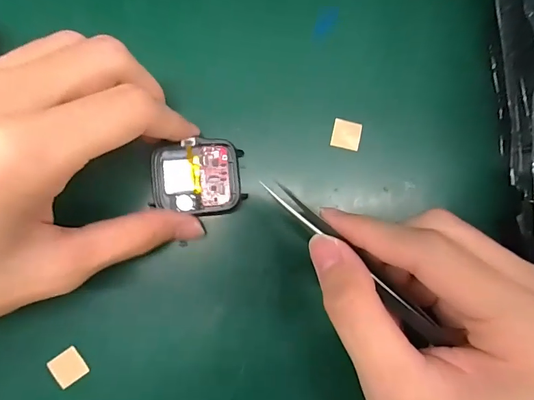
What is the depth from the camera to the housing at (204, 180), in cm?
19.4
